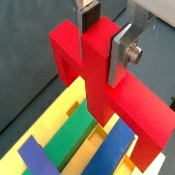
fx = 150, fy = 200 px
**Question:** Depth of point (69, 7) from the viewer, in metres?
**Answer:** It's 0.445m away.

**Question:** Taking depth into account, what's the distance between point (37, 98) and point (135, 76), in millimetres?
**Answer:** 279mm or so.

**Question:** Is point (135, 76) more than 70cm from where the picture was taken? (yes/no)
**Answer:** no

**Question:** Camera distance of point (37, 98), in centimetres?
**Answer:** Approximately 41.1cm.

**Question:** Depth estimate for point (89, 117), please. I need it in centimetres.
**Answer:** About 29.1cm.

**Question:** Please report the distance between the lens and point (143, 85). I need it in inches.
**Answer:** Its depth is about 5.9in.

